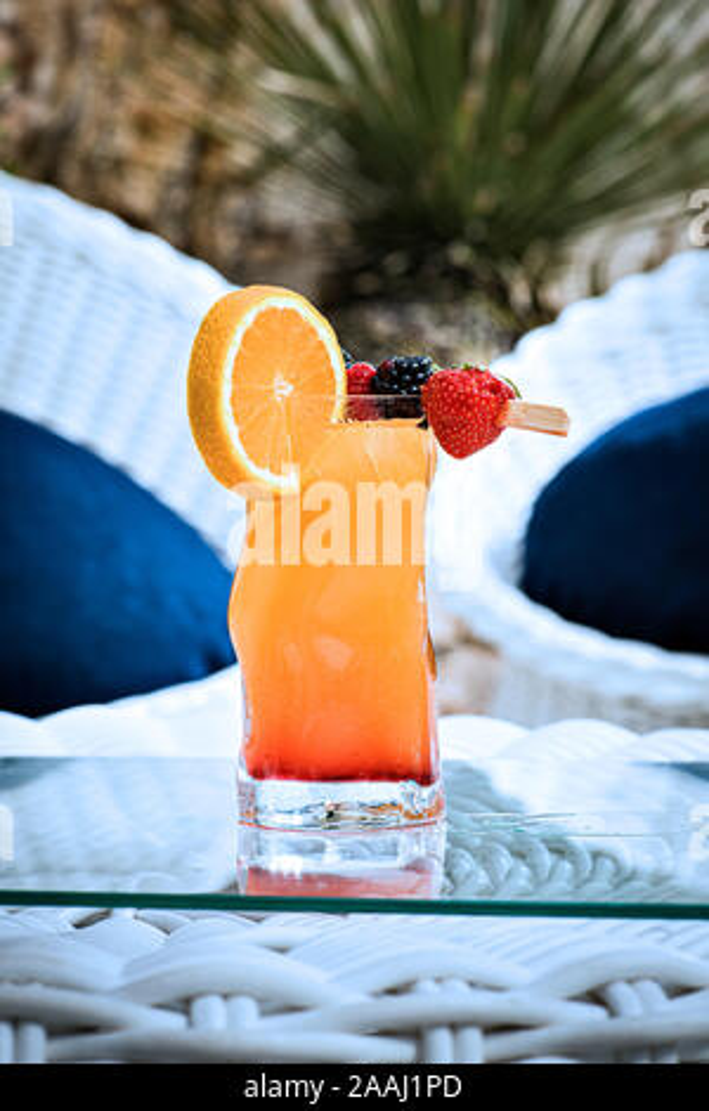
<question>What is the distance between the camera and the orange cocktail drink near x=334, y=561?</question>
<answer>Around 64.0 cm</answer>
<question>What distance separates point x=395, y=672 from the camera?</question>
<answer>Around 64.1 cm</answer>
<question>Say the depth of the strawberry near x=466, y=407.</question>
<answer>Around 61.5 cm</answer>
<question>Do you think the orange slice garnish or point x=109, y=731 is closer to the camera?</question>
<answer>The orange slice garnish</answer>
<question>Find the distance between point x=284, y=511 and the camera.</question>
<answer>Around 64.3 cm</answer>
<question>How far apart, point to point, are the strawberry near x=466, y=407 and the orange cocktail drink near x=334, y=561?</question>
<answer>Around 7.2 cm</answer>
